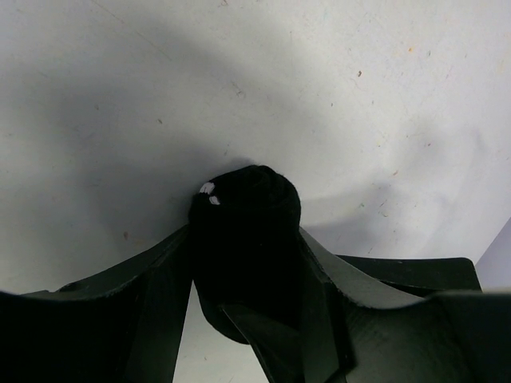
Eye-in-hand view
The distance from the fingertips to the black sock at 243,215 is 17 millimetres.
